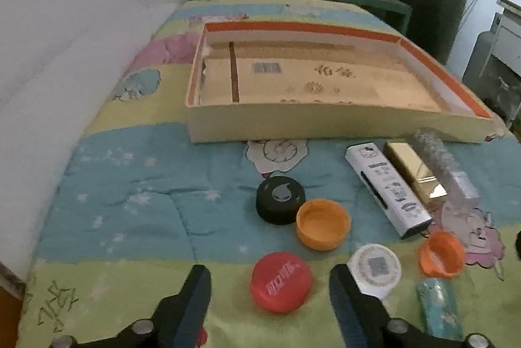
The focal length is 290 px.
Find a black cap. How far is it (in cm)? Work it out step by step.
Position in the image: (280, 200)
Endpoints: (257, 189), (298, 209)
Span in the image = √((298 - 257)² + (209 - 189)²) = 46 px
Real span ≈ 2.7 cm
Depth = focal length · real span / span in the image = 290 · 2.7 / 46 = 17.0 cm
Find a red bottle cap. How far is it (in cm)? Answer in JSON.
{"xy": [282, 288], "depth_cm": 12.9}
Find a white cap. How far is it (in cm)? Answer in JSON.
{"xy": [376, 269], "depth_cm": 13.8}
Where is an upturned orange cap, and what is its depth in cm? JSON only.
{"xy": [322, 222], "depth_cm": 16.1}
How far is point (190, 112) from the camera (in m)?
0.185
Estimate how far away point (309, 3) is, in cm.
60.1
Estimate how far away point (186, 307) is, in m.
0.084
